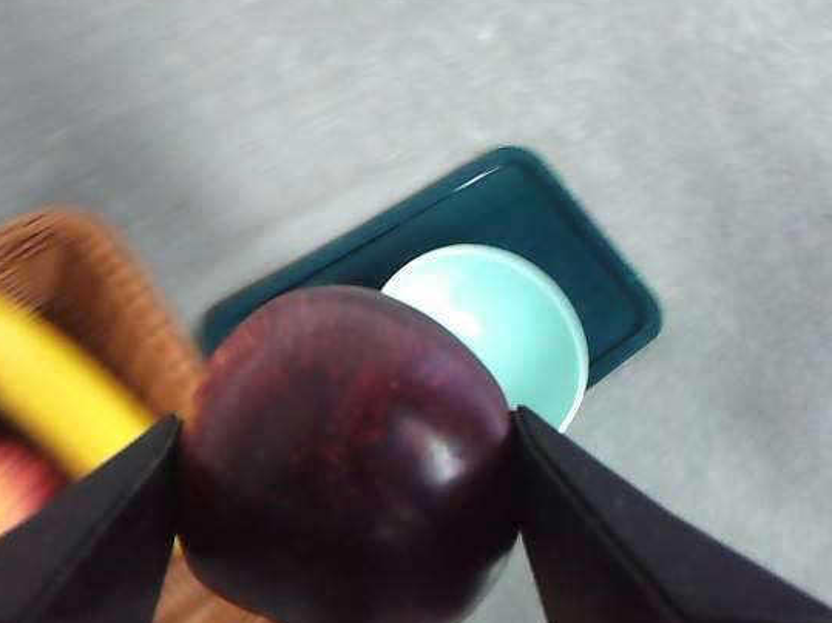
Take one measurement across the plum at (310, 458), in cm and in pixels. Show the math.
True size ≈ 5.0 cm
Endpoints: (181, 458), (513, 458)
Size in the image = 513 - 181 = 332 px
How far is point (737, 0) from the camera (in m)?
0.590
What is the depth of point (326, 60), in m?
0.504
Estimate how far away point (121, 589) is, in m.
0.092
